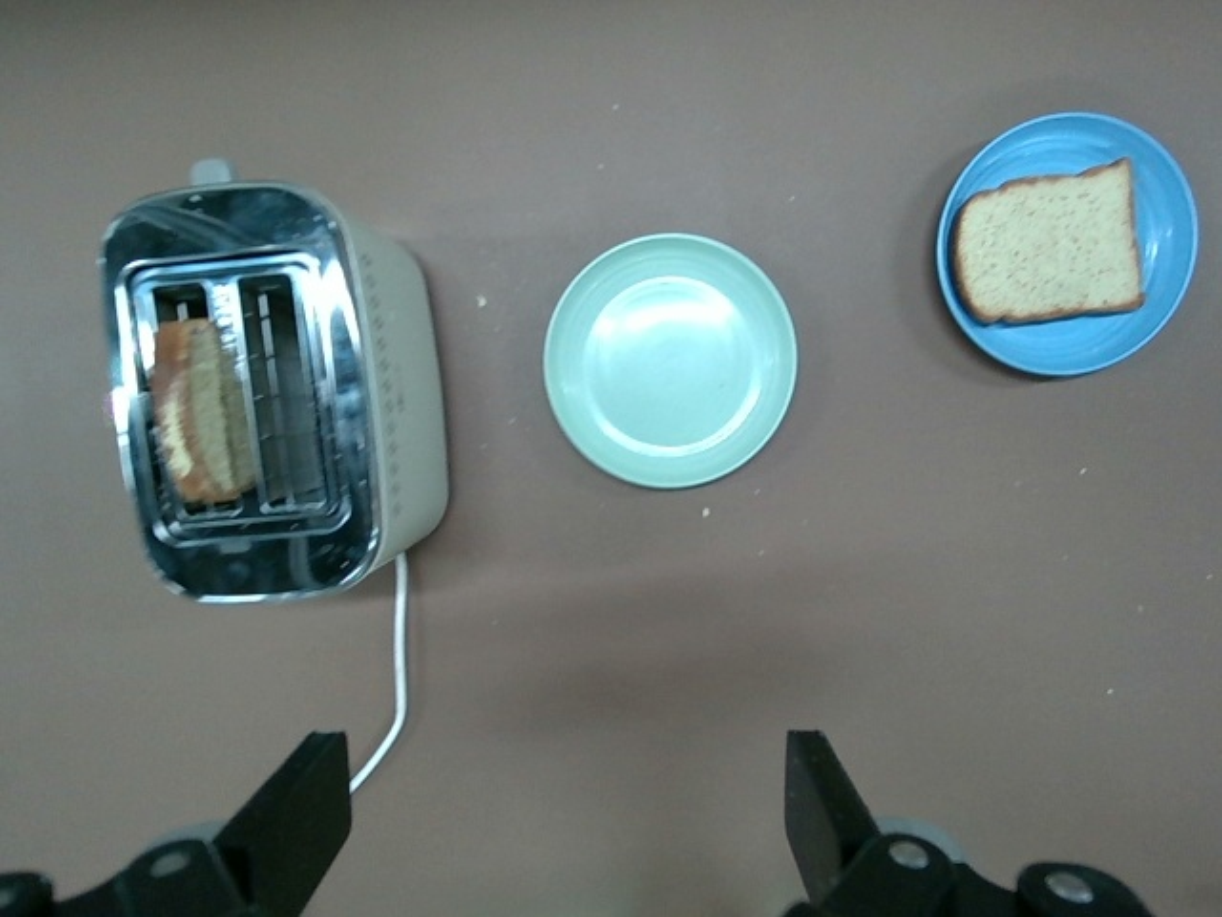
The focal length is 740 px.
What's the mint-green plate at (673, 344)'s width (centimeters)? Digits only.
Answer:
19.8
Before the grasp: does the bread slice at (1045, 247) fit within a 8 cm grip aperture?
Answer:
no
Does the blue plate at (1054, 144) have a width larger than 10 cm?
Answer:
yes
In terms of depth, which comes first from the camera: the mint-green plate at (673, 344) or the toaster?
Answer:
toaster
